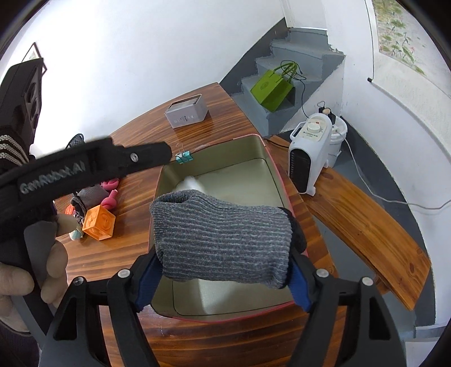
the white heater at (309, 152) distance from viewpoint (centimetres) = 41.5
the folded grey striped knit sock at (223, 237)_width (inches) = 2.0
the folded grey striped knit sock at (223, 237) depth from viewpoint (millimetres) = 96
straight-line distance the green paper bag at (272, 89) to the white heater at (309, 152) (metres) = 0.758
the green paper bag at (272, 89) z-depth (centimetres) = 92.9
